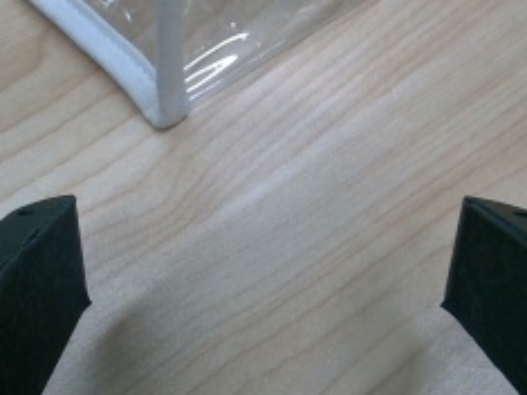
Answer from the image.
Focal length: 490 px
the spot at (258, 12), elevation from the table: 0 mm
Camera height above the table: 111 mm
